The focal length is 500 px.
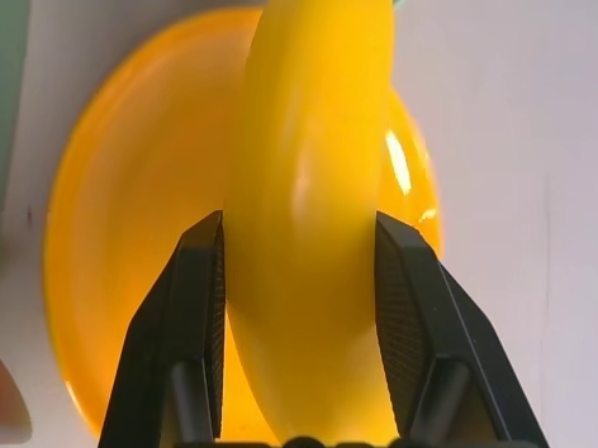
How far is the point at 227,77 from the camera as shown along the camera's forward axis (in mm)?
194

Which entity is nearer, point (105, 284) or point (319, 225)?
point (319, 225)

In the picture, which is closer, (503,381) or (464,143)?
(503,381)

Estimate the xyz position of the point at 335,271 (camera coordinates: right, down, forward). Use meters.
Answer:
(0.008, 0.011, 0.114)

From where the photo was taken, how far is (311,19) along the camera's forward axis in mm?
105

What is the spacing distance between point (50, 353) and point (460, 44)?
0.921ft

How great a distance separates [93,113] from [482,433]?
0.141 metres

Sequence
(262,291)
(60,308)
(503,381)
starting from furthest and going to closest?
(60,308)
(262,291)
(503,381)

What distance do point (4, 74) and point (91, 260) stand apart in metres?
0.069

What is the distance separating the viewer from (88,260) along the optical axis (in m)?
0.162

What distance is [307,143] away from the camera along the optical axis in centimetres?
10.6

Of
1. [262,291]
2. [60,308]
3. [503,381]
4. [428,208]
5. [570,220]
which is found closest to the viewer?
[503,381]

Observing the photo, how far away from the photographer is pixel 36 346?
0.164 metres

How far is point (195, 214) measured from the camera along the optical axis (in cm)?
19.2

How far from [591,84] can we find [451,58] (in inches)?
7.61

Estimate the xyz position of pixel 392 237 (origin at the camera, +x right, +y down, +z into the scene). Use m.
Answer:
(0.020, 0.003, 0.113)

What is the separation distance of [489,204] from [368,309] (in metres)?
0.235

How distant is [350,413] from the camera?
0.404ft

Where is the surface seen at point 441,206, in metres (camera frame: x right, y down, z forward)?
(0.082, -0.010, 0.297)

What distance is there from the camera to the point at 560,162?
1.272 feet

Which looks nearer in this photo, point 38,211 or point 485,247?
point 38,211

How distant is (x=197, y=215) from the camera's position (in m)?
0.192

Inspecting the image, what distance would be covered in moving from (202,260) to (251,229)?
0.050ft
